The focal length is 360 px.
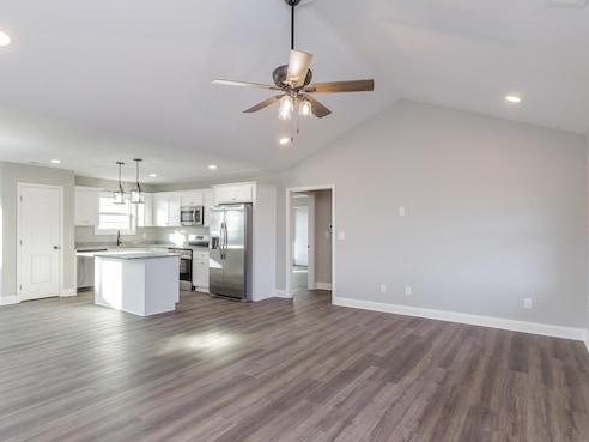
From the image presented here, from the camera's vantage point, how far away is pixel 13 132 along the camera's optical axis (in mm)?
4319

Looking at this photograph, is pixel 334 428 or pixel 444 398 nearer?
pixel 334 428

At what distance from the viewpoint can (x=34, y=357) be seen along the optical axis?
3.63 meters

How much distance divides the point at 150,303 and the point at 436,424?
4.28m

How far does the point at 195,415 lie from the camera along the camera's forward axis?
101 inches

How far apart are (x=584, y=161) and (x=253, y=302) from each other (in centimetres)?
517

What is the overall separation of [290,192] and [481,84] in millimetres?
3813

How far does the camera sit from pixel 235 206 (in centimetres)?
665

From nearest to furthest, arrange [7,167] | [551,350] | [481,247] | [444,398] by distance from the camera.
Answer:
[444,398] < [551,350] < [481,247] < [7,167]

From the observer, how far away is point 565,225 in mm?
4465

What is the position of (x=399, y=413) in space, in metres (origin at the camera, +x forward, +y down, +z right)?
(2.64, 1.41, 0.76)

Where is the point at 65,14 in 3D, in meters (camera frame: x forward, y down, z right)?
(2.55, -1.47, -1.64)

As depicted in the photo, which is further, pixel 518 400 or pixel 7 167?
pixel 7 167

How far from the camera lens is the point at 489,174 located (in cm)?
491

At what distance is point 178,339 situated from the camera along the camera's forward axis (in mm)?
4241

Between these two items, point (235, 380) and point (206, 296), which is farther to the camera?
point (206, 296)

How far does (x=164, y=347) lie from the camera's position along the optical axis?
394cm

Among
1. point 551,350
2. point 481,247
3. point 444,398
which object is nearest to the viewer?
point 444,398

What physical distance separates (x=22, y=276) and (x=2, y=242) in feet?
2.20

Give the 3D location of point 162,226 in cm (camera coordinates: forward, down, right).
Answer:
(916, 16, -340)

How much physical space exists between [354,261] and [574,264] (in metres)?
2.88

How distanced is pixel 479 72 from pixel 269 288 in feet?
16.1

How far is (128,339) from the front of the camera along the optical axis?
4238 mm
